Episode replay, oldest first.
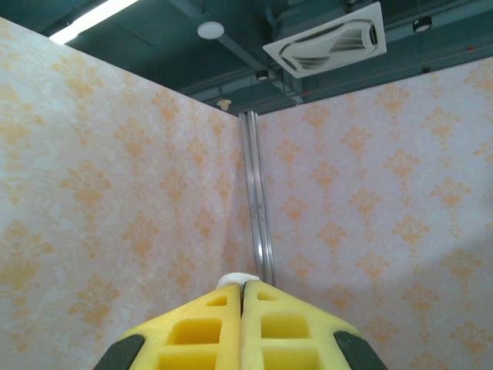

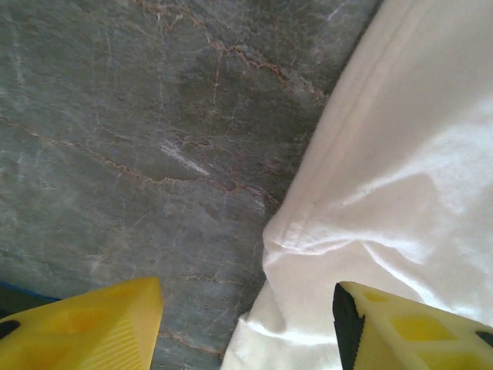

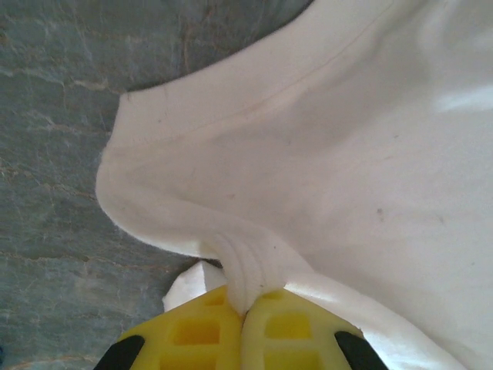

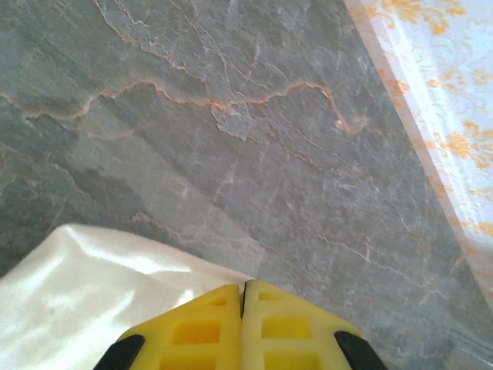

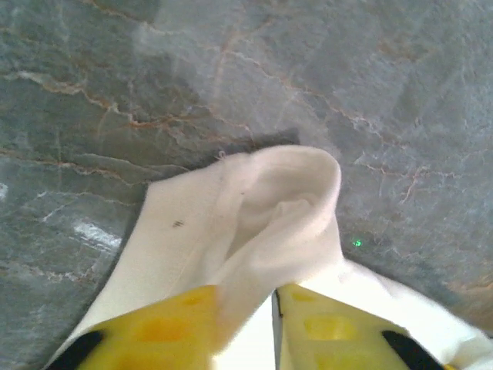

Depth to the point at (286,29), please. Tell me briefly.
Its depth is about 0.09 m.
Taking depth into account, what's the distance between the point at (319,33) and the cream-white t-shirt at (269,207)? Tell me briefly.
About 0.06 m.
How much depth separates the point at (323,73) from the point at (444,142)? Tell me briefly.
The point at (444,142) sits 0.04 m further back.
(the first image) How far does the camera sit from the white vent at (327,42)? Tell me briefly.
Maybe 2.68 m.
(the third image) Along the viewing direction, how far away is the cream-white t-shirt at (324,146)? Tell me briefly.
Roughly 0.14 m.
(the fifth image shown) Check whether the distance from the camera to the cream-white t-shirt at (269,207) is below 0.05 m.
no
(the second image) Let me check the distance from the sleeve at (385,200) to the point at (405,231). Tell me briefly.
Straight line: 0.02 m.
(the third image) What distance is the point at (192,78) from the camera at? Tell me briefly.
It's 0.13 m away.
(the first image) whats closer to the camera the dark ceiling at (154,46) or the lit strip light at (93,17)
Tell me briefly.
The lit strip light is closer.
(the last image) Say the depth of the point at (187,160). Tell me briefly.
0.10 m from the camera.
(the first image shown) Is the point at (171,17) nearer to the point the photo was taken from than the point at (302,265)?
no
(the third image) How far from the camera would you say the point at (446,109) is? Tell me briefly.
0.14 m, roughly.
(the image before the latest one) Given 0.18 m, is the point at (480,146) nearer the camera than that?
no
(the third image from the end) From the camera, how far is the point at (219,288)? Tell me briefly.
0.08 m.
